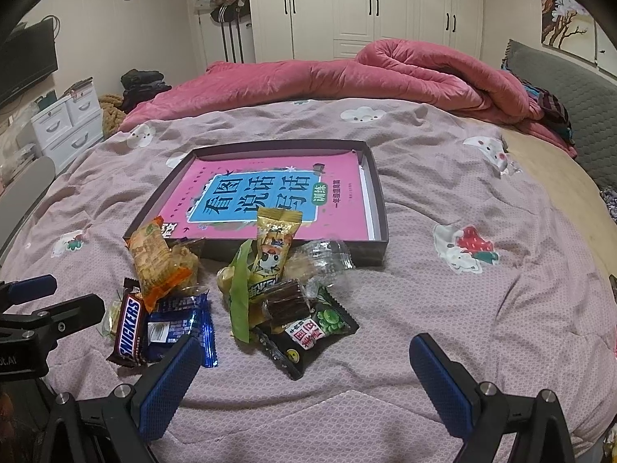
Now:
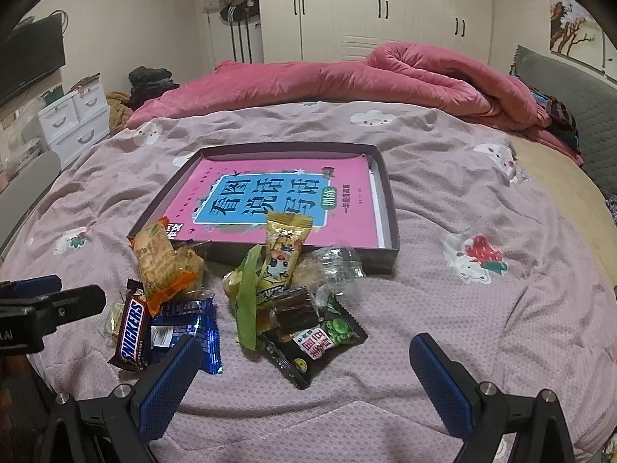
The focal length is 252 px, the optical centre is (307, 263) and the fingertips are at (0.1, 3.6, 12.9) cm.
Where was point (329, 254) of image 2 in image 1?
[319, 246]
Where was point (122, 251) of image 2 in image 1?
[118, 252]
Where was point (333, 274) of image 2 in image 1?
[323, 266]
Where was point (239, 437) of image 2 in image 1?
[236, 428]
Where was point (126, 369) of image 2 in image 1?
[124, 366]
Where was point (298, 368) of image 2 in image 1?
[290, 358]
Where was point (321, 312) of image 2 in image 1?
[312, 303]
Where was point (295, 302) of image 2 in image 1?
[286, 294]
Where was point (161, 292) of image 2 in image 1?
[156, 288]
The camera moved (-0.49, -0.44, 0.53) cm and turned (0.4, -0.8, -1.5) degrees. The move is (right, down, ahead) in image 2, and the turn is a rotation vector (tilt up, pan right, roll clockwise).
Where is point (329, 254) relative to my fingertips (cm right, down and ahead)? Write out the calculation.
Match in image 1: (319, 246)
Lens distortion: small
Corrected for the turn = (319, 246) rotated by (-0.4, 0.8, 1.5) degrees = (323, 248)
Disparity in x = 323 - 329 = -6 px, too small to triangulate
Estimated depth ≈ 19.9 cm
Right of the camera = (x - centre x) × depth / focal length = (329 - 307) × 19.9 / 252 = 1.7 cm
Down from the camera = (y - centre y) × depth / focal length = (254 - 263) × 19.9 / 252 = -0.7 cm
Offset = (right, down, depth) - fingertips = (1.7, -0.7, 19.9) - (0.1, 3.6, 12.9) = (1.6, -4.3, 7.0) cm
Is that point where the fingertips would close? no
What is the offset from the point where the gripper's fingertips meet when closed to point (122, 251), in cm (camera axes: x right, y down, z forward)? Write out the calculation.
Match in image 1: (118, 252)
Lens distortion: too large to triangulate
Estimated depth ≈ 25.1 cm
Right of the camera ≈ -23.1 cm
Down from the camera ≈ -1.4 cm
Offset = (right, down, depth) - fingertips = (-23.1, -1.4, 25.1) - (0.1, 3.6, 12.9) = (-23.2, -5.0, 12.2) cm
Is that point where the fingertips would close? no
